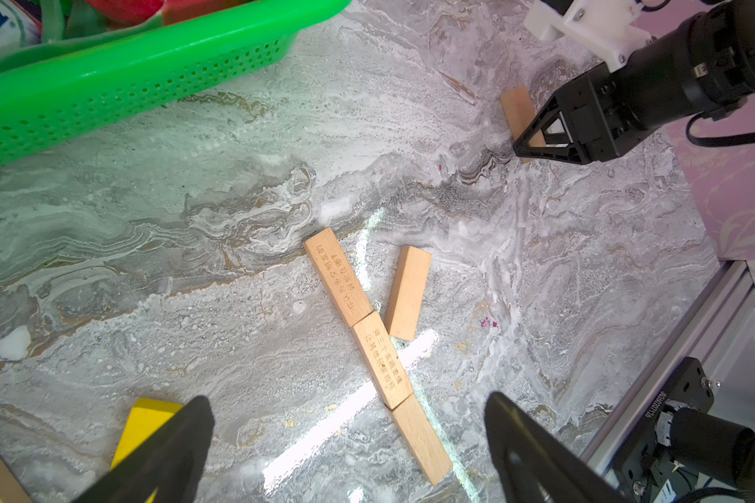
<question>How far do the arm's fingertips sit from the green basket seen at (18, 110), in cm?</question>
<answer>I estimate 16.4 cm.</answer>
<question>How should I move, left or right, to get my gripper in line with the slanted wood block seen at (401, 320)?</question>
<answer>Right, I think.</answer>
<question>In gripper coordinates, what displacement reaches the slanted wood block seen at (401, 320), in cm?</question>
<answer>Move the gripper 4.5 cm right, 7.4 cm down and 12.7 cm forward.</answer>
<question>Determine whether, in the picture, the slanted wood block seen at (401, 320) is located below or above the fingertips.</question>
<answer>In the picture, the slanted wood block seen at (401, 320) is above the fingertips.</answer>
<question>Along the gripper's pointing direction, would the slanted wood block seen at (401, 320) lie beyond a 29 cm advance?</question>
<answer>no</answer>
